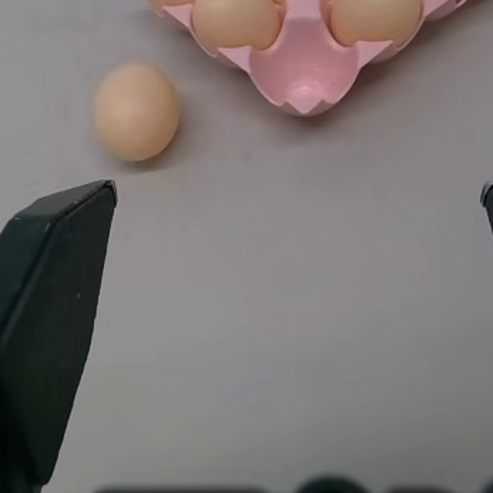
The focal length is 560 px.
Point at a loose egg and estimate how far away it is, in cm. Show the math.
Position in the image: (136, 113)
Endpoints: (138, 61), (138, 161)
Apparent span = 161 - 61 = 100 px
Physical span ~ 4.5 cm
Depth = focal length * physical span / apparent span = 560 * 4.5 / 100 = 25.2 cm
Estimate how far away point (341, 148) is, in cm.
25.2
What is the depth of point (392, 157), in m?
0.247
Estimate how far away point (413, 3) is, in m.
0.253
